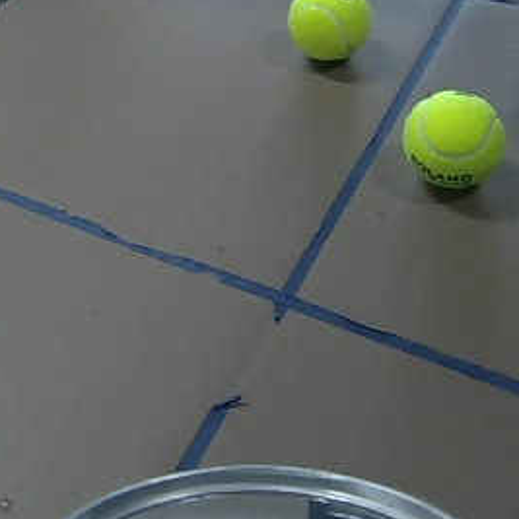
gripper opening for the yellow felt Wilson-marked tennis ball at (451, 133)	0.067 meters
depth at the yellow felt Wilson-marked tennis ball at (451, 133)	0.609 meters
